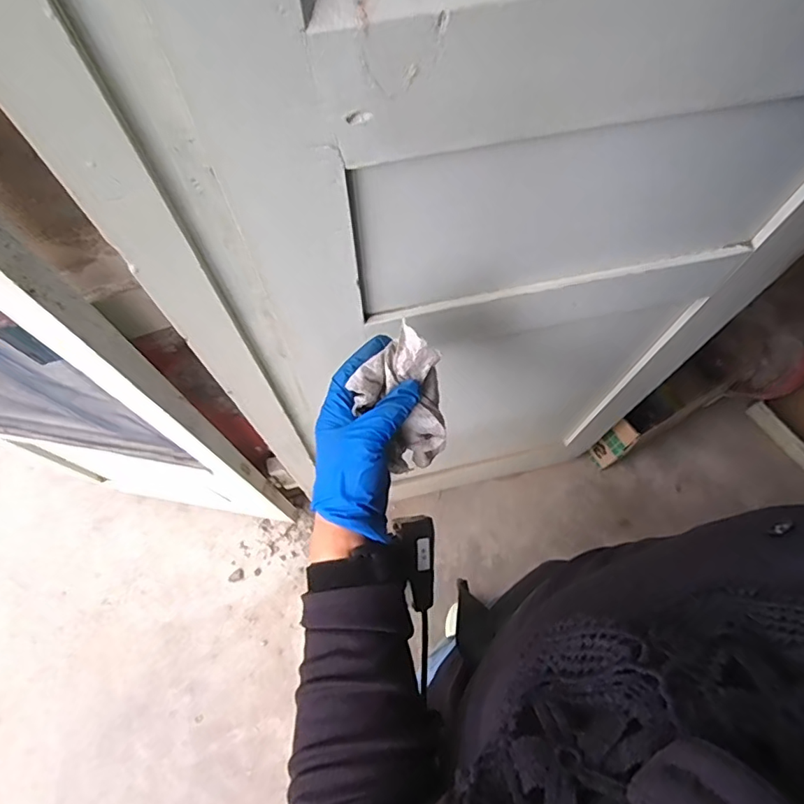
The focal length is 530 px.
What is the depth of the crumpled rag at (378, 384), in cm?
42.5
